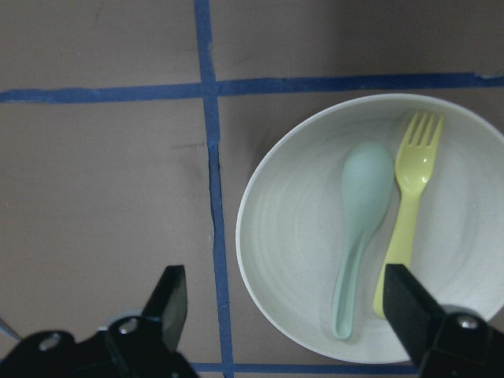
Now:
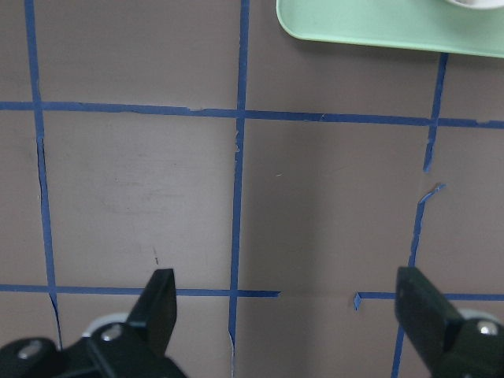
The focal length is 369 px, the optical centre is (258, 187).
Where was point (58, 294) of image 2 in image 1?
[237, 372]
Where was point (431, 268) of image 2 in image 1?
out of view
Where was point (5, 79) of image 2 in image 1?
[155, 47]
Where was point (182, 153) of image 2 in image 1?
[455, 154]
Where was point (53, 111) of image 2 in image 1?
[237, 96]
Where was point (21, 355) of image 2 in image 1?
on the gripper
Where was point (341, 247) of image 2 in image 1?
out of view
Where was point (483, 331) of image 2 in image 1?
on the gripper
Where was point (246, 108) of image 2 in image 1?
out of view
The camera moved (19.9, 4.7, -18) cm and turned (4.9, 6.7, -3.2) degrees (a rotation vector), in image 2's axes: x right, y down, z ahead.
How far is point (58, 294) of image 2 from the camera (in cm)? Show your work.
In image 1: (237, 372)
Lens distortion: small
Corrected for the turn = (237, 372) rotated by (-4.9, -6.7, 3.2) degrees = (179, 414)
Shift in x = 179 - 58 = 121 px
Pixels from centre = 179 - 258 = -79 px
Depth = (focal length · move right - pixels from centre · move ahead) / shift = (369 · 19.9 - (-79) · (-18)) / 121 = (7343.1 - 1422) / 121 = 5921.1 / 121 = 48.9 cm
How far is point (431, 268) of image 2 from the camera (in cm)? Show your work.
In image 1: out of view, so can't triangulate
Estimated depth ≈ 50.1 cm
